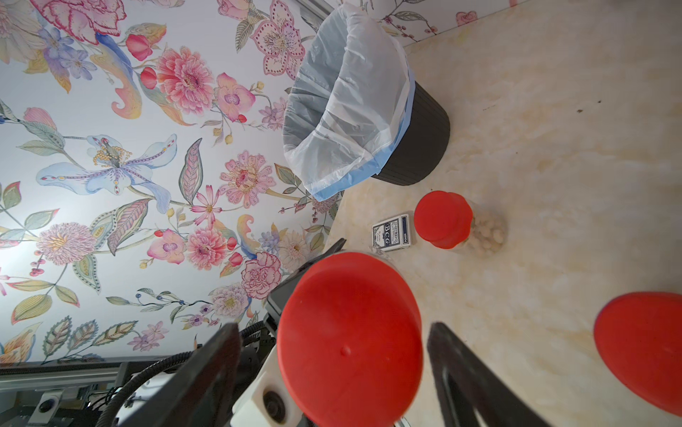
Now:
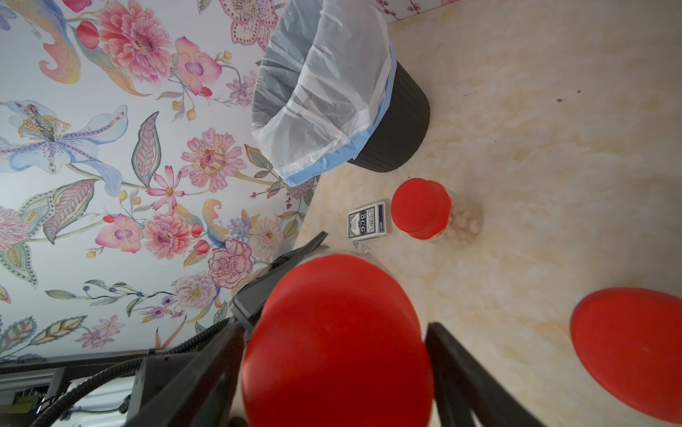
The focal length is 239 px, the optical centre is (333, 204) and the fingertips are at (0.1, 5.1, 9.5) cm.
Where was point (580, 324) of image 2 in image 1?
[602, 327]
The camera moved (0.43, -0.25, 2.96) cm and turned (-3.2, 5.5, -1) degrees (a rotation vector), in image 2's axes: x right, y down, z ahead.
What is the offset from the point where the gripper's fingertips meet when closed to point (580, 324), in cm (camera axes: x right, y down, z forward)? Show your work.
In image 1: (602, 327)
Lens distortion: small
Without the rotation = (602, 327) rotated by (3.2, -5.5, 1) degrees = (547, 304)
Shift in x = 547 − 580 = -33 px
Pixels from centre = 547 − 333 = 214 px
Depth = (focal length × move right − pixels from centre × move ahead) / shift = (239 × 0.43 − 214 × 2.96) / (-33) = (102.77 − 633.44) / (-33) = -530.67 / (-33) = 16.1 cm
Right of the camera ≈ 16.7 cm
Down from the camera ≈ 7.5 cm
Offset = (right, down, depth) − fingertips = (16.7, 7.5, 16.1) − (0.1, 5.1, 9.5) = (16.6, 2.4, 6.6) cm
If I closed now, would that point be between the fingertips? no
